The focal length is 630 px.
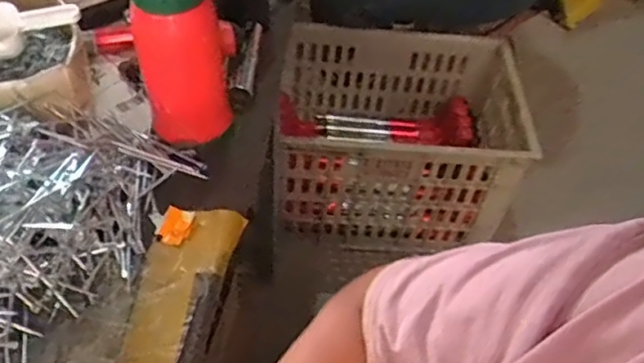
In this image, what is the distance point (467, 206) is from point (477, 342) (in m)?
0.933

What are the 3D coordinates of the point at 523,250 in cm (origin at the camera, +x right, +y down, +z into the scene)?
(10.6, 3.6, 33.1)

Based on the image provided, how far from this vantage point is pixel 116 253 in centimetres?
56.4

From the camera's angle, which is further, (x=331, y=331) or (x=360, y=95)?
(x=360, y=95)

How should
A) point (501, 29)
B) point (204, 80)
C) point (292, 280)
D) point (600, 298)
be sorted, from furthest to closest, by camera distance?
point (501, 29)
point (292, 280)
point (204, 80)
point (600, 298)

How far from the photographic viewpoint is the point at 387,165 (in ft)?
3.764

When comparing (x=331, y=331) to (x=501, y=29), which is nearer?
(x=331, y=331)

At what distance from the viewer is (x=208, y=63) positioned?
59.4 centimetres

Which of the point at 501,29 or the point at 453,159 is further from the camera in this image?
the point at 501,29

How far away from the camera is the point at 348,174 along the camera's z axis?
1178mm

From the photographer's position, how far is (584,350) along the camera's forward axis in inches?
10.24

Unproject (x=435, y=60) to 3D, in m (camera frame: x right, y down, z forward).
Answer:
(0.244, -0.262, 1.364)

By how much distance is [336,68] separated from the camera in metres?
1.430

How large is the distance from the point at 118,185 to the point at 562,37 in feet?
5.364

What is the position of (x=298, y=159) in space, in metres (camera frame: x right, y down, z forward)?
(-0.042, -0.039, 1.130)

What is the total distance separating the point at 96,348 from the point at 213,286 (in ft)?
0.350

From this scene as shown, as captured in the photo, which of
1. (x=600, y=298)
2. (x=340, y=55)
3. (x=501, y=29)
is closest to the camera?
(x=600, y=298)

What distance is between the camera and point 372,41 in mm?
1316

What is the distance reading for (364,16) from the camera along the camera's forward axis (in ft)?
4.874

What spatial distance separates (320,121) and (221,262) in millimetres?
965

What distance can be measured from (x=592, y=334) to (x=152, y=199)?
1.498 feet

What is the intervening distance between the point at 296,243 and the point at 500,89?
2.039 ft

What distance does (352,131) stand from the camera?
1.493 meters
